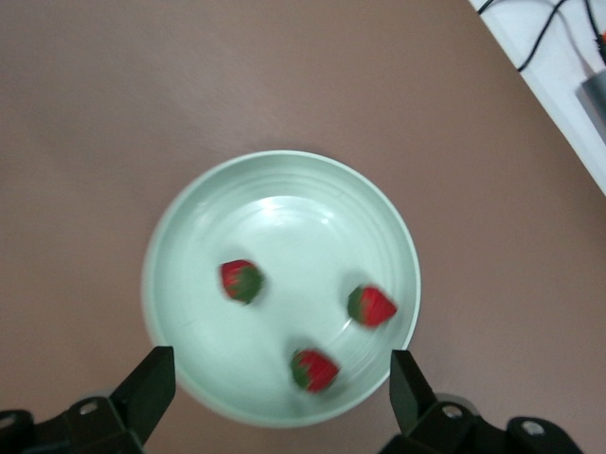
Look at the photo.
The distance separating the strawberry at (369, 307) from the fingertips is 110 millimeters.
